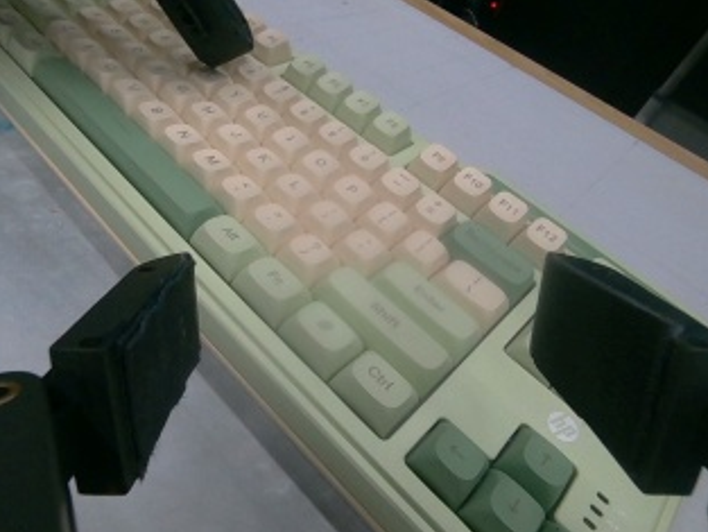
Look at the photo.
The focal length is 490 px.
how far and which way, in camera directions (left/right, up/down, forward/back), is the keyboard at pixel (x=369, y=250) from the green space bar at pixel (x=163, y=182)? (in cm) 7.5 centimetres right, 2.5 centimetres down, 0.2 centimetres back.
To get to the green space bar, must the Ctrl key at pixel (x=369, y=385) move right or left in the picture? Left.
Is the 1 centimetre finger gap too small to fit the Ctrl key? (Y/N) Y.
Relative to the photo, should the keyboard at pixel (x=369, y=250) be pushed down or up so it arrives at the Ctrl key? Down.
